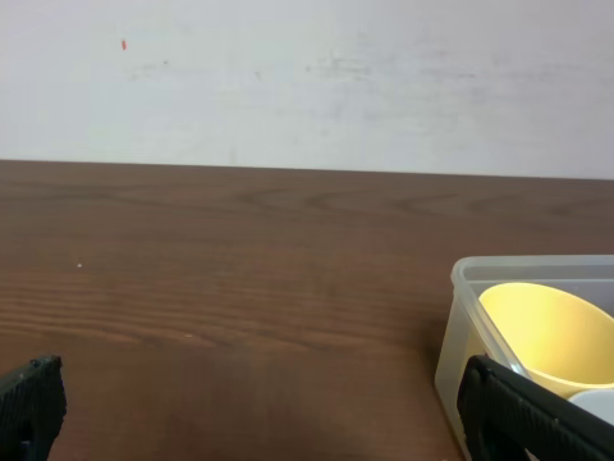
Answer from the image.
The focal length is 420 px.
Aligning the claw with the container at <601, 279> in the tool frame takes 0.222 m right and 0.072 m down.
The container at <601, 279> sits 0.279 m from the gripper's fingertips.
